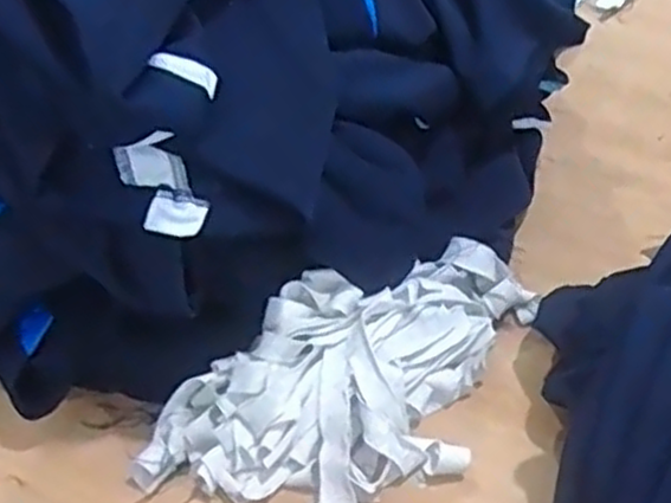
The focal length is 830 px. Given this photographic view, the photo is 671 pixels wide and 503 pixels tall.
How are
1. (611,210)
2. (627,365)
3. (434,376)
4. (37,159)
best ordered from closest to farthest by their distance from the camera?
(627,365) → (37,159) → (434,376) → (611,210)

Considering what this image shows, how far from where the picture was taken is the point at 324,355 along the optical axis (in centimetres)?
56.7

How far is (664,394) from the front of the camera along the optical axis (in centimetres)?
43.4

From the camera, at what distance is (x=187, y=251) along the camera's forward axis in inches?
19.81

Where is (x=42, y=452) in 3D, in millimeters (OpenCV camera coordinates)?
(-199, 139, 596)

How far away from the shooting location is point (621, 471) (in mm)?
439

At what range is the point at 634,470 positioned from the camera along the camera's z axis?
434 millimetres

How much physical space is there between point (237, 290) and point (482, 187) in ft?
0.723

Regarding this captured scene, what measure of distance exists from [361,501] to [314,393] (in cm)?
7.8

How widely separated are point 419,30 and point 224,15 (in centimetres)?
15.7

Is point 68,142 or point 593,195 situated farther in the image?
point 593,195

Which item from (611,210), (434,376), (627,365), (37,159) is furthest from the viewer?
(611,210)

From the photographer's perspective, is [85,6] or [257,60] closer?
[85,6]

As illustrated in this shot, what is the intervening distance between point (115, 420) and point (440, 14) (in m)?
0.371

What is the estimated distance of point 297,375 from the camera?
1.840ft

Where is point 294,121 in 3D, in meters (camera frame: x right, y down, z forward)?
(-0.024, -0.078, 0.518)

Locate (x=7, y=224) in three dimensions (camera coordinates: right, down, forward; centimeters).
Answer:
(-19.2, -1.5, 52.9)

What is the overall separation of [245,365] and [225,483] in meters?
0.079

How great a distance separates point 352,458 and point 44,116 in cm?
27.6

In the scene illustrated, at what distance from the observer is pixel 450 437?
562 mm

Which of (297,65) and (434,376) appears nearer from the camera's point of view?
(297,65)

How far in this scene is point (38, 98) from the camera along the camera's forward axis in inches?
19.45

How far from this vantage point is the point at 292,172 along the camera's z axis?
1.676ft
